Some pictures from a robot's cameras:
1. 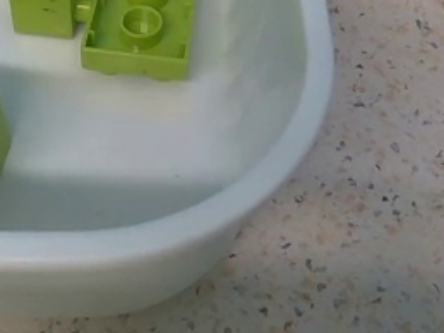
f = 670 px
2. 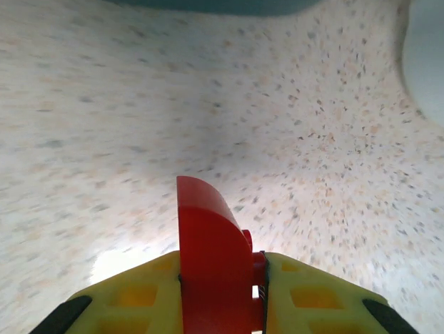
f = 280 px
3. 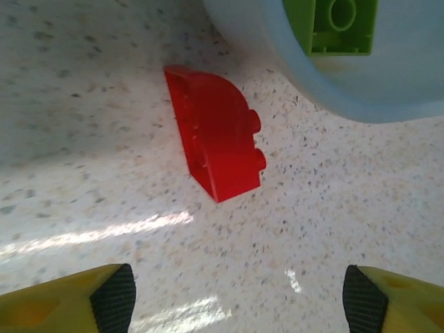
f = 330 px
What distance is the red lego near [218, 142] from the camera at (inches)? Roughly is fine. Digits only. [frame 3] 4
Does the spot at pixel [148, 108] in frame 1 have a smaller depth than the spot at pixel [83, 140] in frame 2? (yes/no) No
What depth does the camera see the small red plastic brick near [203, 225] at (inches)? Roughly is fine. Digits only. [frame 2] 3
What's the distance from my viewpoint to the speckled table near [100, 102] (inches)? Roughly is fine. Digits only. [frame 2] 5
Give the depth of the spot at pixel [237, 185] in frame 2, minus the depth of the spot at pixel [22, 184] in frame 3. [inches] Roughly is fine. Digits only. 1
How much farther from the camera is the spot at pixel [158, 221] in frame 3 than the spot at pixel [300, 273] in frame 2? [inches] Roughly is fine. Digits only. 3
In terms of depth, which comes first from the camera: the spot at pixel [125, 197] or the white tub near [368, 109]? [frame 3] white tub near [368, 109]
